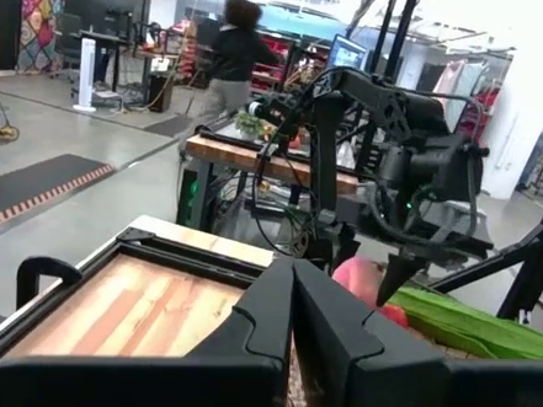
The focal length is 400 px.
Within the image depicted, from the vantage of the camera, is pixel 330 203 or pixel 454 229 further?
pixel 330 203

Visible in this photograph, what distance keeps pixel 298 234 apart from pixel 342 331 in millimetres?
669

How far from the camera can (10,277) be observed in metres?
1.939

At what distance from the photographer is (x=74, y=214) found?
268.2 cm

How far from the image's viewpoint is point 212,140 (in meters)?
1.870

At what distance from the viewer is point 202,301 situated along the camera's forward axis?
696mm

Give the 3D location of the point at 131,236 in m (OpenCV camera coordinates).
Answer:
(-0.290, 0.069, 0.811)

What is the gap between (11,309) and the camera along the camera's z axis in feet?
5.696

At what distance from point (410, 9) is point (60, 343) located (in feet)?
5.329

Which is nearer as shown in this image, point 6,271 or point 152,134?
point 6,271

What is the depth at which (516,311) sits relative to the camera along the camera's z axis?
0.690 metres

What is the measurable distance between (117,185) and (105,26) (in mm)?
3252

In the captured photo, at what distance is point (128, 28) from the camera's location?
5367 millimetres

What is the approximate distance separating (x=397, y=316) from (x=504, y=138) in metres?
5.142

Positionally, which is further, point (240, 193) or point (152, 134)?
point (152, 134)

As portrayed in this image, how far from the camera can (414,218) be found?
0.522 meters

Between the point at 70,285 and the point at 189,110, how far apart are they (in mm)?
5960

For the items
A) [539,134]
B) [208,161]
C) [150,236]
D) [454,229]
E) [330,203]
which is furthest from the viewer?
[539,134]

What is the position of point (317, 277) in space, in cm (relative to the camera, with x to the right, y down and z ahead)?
(1.0, 1.7, 9.1)

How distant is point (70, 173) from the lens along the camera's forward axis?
10.854 feet

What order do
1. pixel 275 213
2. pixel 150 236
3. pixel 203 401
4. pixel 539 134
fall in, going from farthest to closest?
pixel 539 134 → pixel 275 213 → pixel 150 236 → pixel 203 401

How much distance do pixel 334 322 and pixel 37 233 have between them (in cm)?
271.1

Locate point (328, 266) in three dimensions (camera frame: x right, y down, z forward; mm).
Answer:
(100, 112, 714)
